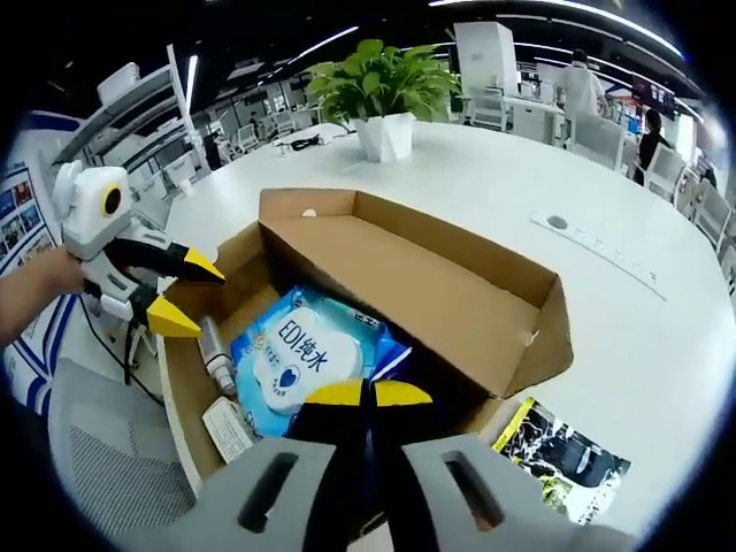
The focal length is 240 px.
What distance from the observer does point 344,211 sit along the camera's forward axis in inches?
14.16

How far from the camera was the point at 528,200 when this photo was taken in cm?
36.4

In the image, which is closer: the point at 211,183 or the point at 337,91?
the point at 337,91

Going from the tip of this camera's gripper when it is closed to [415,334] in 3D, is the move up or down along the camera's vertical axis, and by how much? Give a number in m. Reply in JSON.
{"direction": "up", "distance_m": 0.021}

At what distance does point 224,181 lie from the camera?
2.894 feet

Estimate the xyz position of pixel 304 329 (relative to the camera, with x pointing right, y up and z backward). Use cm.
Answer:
(-4.8, -4.2, -17.1)

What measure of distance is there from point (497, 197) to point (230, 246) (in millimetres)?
432

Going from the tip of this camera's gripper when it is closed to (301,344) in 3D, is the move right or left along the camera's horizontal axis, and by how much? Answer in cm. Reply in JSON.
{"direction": "left", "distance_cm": 5.9}

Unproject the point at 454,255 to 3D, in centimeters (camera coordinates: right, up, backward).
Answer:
(9.6, 1.9, -26.2)

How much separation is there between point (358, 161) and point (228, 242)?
49.2cm

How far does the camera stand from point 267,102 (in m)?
4.894

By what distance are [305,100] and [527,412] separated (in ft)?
24.021

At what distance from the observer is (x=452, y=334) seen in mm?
136

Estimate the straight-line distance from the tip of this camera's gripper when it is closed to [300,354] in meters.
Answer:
0.064

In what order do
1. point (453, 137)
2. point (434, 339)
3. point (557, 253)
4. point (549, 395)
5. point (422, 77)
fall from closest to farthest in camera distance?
point (434, 339)
point (549, 395)
point (557, 253)
point (422, 77)
point (453, 137)

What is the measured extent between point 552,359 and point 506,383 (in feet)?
0.091

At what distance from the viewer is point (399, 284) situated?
185mm

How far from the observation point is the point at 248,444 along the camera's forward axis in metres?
0.113

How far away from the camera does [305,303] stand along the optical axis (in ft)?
0.641

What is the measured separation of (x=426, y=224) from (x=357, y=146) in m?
0.621

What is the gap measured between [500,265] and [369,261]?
136 mm

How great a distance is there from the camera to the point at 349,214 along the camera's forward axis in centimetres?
36.7

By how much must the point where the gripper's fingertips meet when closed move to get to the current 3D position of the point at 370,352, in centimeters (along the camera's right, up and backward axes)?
(-1.0, 0.9, -0.9)

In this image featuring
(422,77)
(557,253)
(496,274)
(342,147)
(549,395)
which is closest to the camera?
(549,395)

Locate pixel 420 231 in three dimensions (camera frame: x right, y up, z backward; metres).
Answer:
(0.062, 0.050, -0.290)

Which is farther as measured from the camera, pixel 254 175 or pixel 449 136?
pixel 254 175

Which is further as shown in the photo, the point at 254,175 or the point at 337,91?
the point at 254,175
